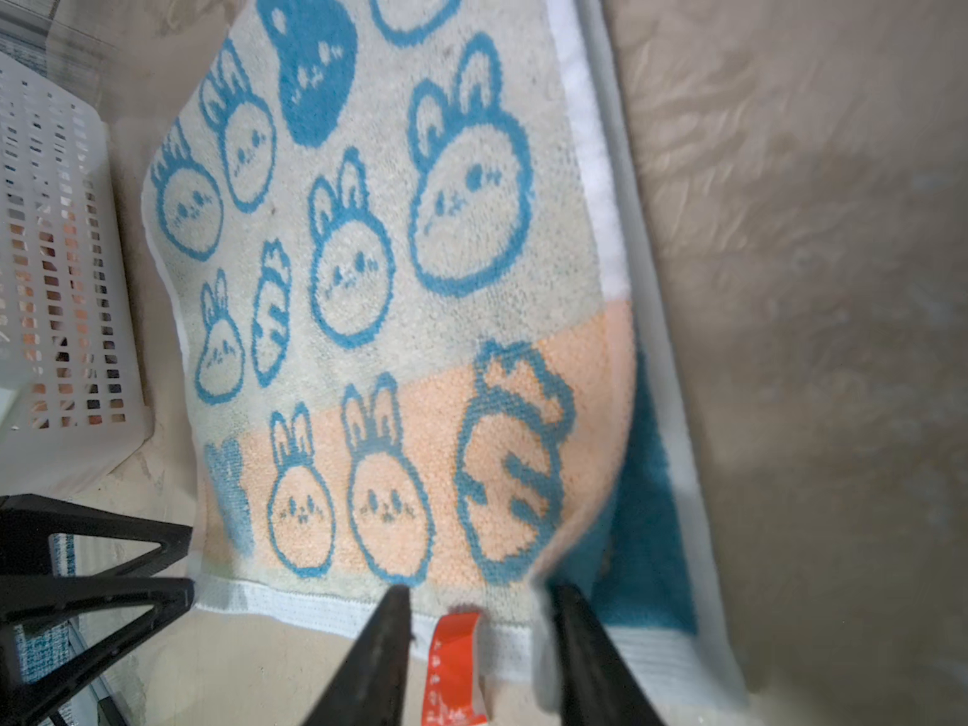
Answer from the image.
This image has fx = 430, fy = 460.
Rotate the picture 90 degrees clockwise: which edge, top or bottom, is the white basket at pixel (17, 269) now closer to?
Top.
If the camera had to dodge the white basket at pixel (17, 269), which way should it dodge, right or left?
Right.
